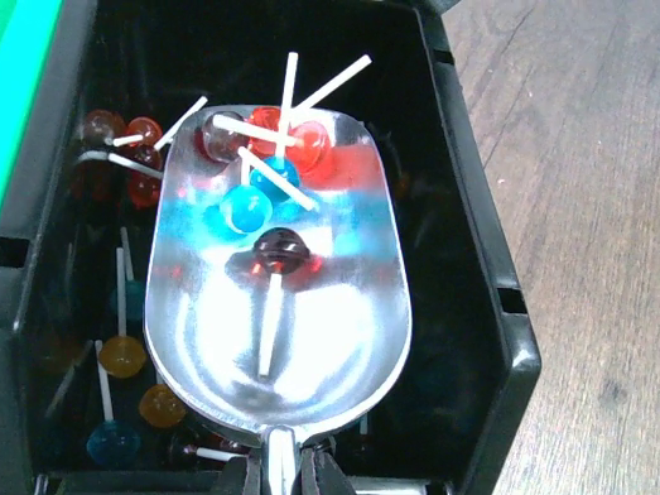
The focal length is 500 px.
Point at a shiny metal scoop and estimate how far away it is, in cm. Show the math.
Location: (342, 340)
Edge pixels: (150, 354), (406, 354)
Size in the image = 406 - 150 = 256 px
Actual size ≈ 5.2 cm
Distance = focal length × actual size / size in the image = 500 × 5.2 / 256 = 10.2 cm
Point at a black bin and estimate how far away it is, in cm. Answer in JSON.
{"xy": [129, 57], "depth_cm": 18.3}
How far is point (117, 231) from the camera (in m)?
0.191
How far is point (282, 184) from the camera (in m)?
0.139
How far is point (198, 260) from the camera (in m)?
0.121
